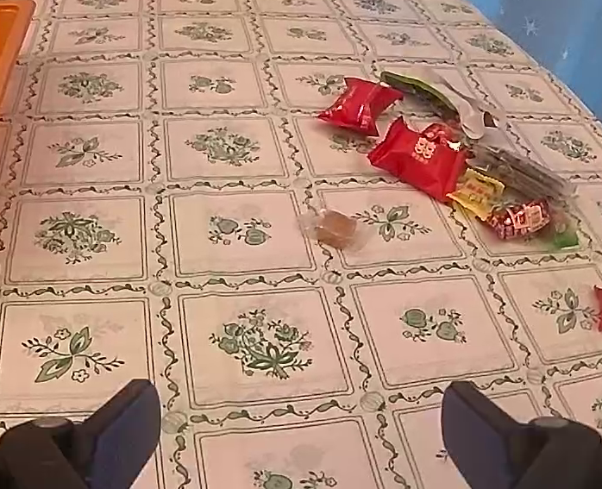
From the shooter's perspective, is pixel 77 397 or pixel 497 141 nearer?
pixel 77 397

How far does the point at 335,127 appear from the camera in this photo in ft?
1.659

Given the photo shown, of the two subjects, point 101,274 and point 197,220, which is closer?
point 101,274

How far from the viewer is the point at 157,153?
1.487ft

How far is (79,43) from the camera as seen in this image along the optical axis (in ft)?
1.801

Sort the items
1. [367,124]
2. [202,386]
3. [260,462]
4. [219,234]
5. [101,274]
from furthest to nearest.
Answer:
[367,124] > [219,234] > [101,274] > [202,386] > [260,462]

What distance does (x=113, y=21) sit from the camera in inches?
22.97

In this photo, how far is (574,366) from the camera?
36.2cm

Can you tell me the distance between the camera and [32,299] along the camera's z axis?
343mm

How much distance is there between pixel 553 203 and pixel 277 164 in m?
0.205

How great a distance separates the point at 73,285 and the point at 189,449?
0.405 feet

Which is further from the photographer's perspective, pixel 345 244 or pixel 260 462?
pixel 345 244

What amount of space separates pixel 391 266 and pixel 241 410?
0.142 meters

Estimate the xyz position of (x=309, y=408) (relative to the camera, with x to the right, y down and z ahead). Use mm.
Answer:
(4, 84, 322)

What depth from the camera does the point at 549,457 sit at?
0.086m

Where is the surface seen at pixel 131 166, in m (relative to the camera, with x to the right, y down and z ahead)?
(-0.119, -0.054, 0.439)

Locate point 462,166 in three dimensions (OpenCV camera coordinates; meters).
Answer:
(0.122, -0.059, 0.475)

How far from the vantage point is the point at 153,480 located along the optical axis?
0.280 m

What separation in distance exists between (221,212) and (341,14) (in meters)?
0.349

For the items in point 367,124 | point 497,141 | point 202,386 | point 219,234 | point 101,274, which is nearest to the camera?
point 202,386

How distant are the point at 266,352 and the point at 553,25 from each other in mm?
943

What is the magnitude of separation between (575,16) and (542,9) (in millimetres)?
61

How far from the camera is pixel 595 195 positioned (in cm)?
49.4
